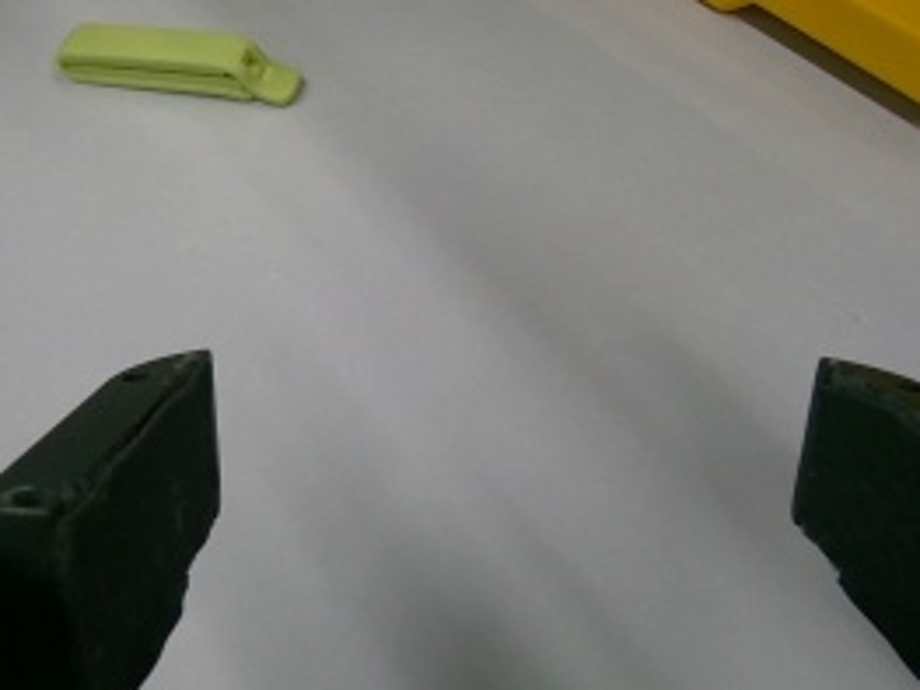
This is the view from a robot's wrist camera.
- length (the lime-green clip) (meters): 0.063
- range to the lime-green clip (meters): 0.197
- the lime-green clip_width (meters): 0.015
